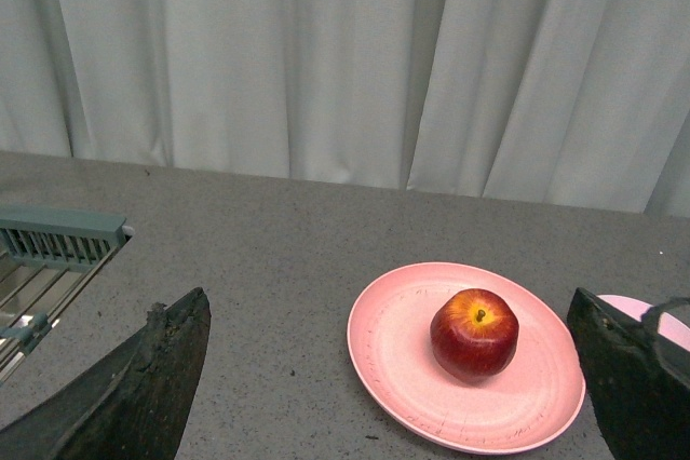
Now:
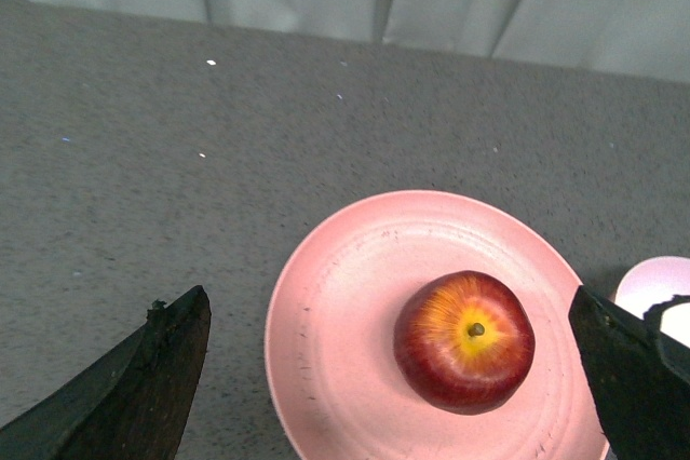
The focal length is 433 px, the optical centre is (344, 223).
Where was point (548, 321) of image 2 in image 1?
[537, 342]
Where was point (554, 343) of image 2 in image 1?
[543, 355]
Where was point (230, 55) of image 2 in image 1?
[306, 196]
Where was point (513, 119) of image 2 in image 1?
[501, 232]
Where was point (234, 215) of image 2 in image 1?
[316, 282]
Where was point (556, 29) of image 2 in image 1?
[522, 176]
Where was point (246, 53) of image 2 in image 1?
[316, 194]
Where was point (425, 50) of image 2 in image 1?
[436, 192]
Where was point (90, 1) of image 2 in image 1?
[215, 166]
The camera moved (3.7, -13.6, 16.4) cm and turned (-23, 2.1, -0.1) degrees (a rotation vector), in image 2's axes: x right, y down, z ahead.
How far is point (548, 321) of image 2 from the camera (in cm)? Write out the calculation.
Match in image 1: (537, 342)
Lens distortion: small
With the camera's turn undone = (537, 342) rotated by (23, -2.1, 0.1) degrees = (513, 165)
Parallax in y = 165 - 321 = -156 px
Pixels from centre = 165 - 223 = -58 px
Depth = (focal length × move down - pixels from centre × move ahead) / parallax = (433 × (-13.6) - (-58) × 16.4) / (-156) = (-5888.8 - (-951.2)) / (-156) = -4937.6 / (-156) = 31.7 cm
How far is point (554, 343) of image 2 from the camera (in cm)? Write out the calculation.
Match in image 1: (543, 355)
Lens distortion: small
With the camera's turn undone = (543, 355) rotated by (23, -2.1, 0.1) degrees = (517, 177)
Parallax in y = 177 - 343 = -166 px
Pixels from centre = 177 - 223 = -46 px
Depth = (focal length × move down - pixels from centre × move ahead) / parallax = (433 × (-13.6) - (-46) × 16.4) / (-166) = (-5888.8 - (-754.4)) / (-166) = -5134.4 / (-166) = 30.9 cm
